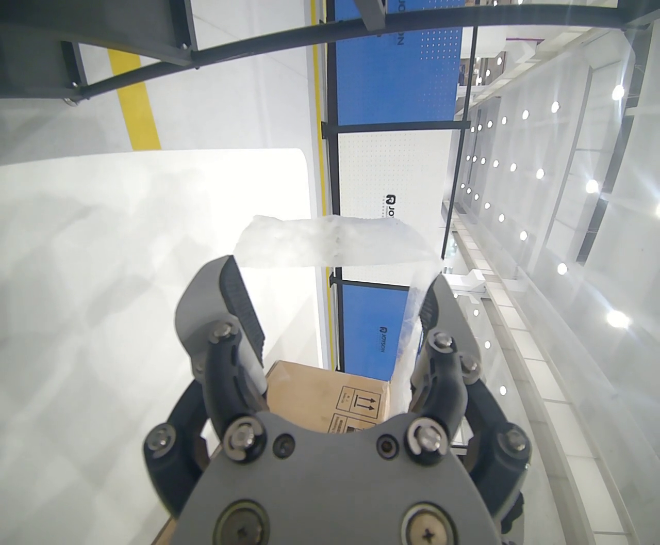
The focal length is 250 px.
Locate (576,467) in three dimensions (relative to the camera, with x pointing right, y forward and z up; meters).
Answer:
(3.630, 3.254, -2.945)

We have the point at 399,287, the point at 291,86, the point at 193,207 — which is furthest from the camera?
the point at 399,287

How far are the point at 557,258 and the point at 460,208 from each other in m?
2.701

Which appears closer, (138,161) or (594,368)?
(138,161)

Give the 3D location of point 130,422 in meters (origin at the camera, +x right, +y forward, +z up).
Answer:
(-0.139, 0.156, -0.101)

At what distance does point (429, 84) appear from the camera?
69.44 inches

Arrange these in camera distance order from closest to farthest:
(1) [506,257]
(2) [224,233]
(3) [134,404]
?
(3) [134,404], (2) [224,233], (1) [506,257]

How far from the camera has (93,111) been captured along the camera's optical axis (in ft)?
1.886

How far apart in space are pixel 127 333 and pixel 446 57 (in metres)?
2.364

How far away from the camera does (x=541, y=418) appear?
13.684ft

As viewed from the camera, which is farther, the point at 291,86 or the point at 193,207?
the point at 291,86

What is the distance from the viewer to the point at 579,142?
3.612m

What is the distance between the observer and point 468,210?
632.6cm

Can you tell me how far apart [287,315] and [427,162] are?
6.795 feet

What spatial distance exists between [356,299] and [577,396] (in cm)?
429.9

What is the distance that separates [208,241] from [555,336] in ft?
19.535

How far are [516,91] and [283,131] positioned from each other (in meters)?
5.960

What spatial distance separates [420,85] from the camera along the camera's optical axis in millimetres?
1783

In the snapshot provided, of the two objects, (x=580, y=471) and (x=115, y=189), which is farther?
(x=580, y=471)

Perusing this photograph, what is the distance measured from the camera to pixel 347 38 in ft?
1.156

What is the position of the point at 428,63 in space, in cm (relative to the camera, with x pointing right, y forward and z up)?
(66.7, 170.5, 152.2)

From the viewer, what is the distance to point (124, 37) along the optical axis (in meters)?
0.308

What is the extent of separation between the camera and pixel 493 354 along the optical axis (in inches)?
215.94
